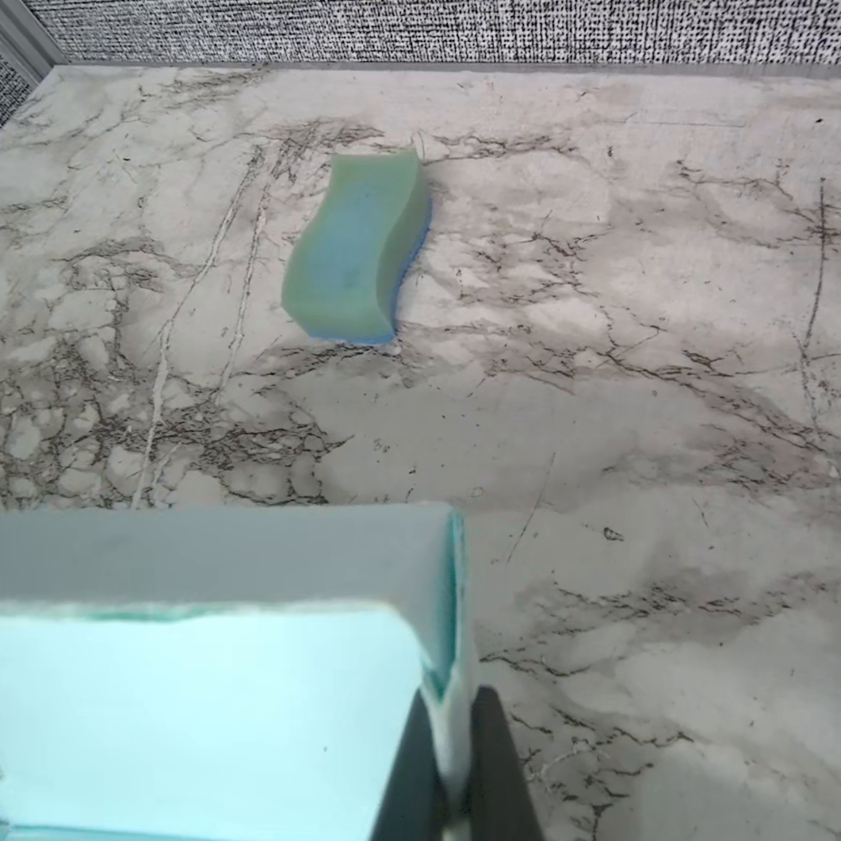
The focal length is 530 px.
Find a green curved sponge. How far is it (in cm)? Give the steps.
Position in the image: (361, 241)
Endpoints: (329, 338), (384, 154)
Size in pixels = sqrt((384 - 329)**2 + (338 - 154)**2) = 192 px
True size ~ 11.1 cm
Distance = focal length * true size / size in pixels = 530 * 11.1 / 192 = 30.6 cm
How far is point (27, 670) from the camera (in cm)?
12.5
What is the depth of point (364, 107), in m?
0.401
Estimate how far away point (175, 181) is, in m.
0.421
